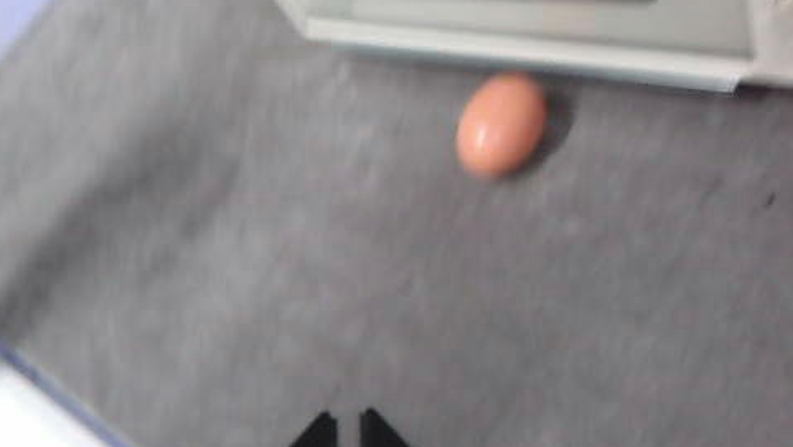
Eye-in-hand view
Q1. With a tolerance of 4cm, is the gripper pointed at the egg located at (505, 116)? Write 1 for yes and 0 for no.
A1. 0

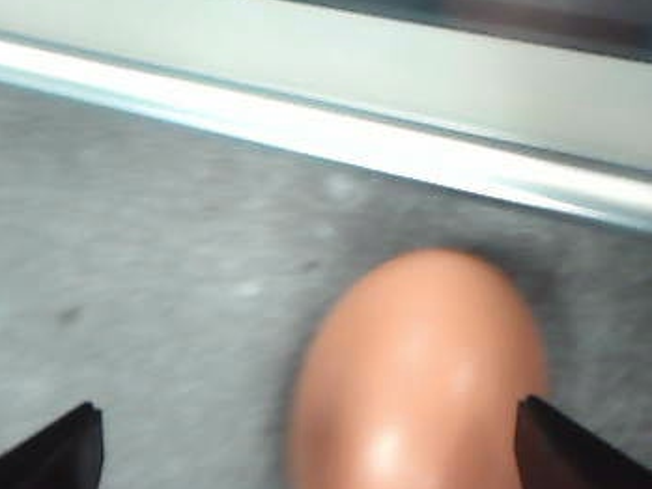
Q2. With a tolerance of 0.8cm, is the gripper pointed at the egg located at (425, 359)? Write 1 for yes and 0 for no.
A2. 0

